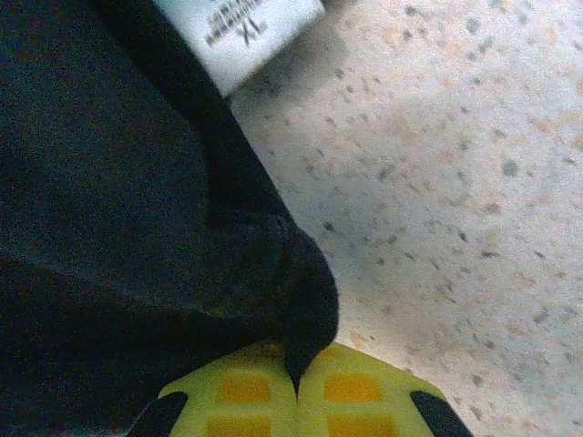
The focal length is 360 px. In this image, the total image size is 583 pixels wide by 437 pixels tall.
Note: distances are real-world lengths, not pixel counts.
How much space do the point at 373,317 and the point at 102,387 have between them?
0.07 meters

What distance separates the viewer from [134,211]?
0.06m

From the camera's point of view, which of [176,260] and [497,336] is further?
[497,336]

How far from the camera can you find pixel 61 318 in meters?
0.08

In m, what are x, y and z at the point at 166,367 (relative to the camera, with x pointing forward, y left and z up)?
(0.089, 0.032, -0.036)

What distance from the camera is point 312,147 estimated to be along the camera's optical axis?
0.317ft

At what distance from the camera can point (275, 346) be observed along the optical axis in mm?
83

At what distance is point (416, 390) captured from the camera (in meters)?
0.06

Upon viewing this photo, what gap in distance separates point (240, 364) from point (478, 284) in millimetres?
63

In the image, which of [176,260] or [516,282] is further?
[516,282]

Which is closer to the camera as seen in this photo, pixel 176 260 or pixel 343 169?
pixel 176 260

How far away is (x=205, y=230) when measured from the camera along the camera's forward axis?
71mm

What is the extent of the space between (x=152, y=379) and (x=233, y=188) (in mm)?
51

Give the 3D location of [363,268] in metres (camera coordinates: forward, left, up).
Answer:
(0.099, -0.020, -0.013)

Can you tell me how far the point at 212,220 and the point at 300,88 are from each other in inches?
1.68

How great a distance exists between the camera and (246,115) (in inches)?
3.94

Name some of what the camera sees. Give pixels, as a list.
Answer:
- white label (242,32)

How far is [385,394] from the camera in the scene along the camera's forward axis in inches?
2.48
